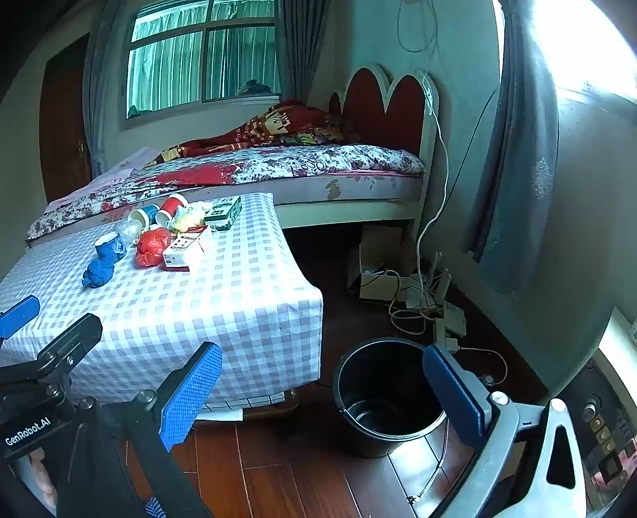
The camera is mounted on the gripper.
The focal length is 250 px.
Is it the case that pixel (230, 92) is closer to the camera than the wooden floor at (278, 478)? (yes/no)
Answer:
no
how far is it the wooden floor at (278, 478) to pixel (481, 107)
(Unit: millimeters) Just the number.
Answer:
1301
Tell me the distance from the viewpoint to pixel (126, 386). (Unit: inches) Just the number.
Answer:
11.9
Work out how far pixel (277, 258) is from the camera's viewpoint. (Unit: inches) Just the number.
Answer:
15.4
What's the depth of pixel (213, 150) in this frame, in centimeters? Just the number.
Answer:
130.5
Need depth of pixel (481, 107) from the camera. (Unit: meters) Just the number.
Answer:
0.592
